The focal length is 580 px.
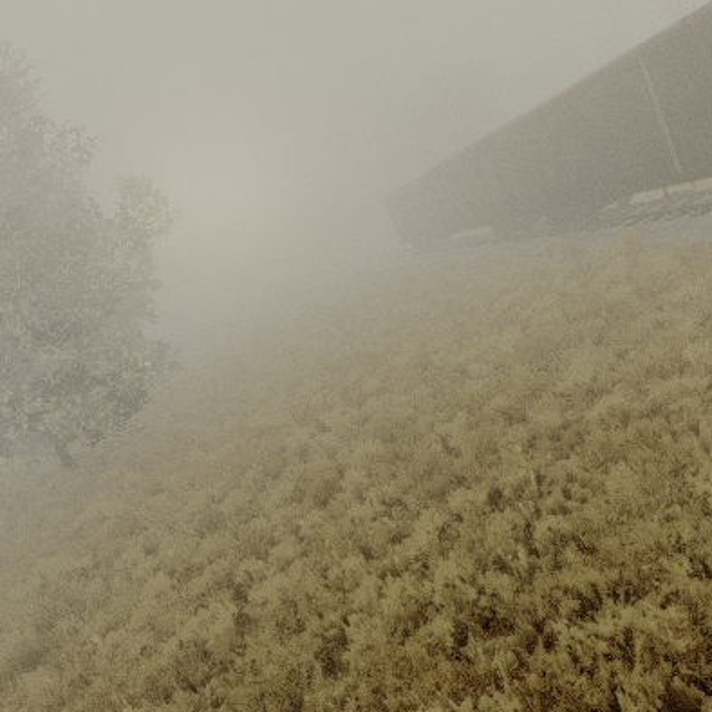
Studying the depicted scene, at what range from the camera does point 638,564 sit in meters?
5.29

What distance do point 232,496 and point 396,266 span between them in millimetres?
31791

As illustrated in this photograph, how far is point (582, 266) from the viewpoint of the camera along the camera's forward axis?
17.8 m

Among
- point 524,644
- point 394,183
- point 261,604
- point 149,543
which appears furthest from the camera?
point 394,183

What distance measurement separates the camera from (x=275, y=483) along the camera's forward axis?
39.3 ft

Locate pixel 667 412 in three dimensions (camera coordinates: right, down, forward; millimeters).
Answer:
(4351, 780, 7754)

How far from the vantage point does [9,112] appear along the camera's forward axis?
1851 cm

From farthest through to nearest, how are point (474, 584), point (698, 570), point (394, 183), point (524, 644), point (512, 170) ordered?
point (394, 183) > point (512, 170) > point (474, 584) > point (524, 644) > point (698, 570)

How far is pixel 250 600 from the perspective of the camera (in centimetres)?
845

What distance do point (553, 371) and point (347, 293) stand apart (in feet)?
102

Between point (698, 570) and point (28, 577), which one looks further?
point (28, 577)

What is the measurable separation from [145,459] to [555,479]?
48.3 ft

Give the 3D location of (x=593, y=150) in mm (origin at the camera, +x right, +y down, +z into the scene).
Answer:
(7596, -6549, 17434)

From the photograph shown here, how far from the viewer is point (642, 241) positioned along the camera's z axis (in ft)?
53.9

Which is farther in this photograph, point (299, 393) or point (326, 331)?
point (326, 331)

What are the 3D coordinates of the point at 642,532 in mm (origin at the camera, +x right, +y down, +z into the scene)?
(2937, 1784, 5787)

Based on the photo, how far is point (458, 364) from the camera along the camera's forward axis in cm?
1356

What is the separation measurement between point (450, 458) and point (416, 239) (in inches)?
1230

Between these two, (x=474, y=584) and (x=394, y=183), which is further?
(x=394, y=183)

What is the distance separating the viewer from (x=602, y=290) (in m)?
14.1

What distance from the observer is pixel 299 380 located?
66.0ft

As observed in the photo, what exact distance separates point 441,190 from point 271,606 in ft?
87.5
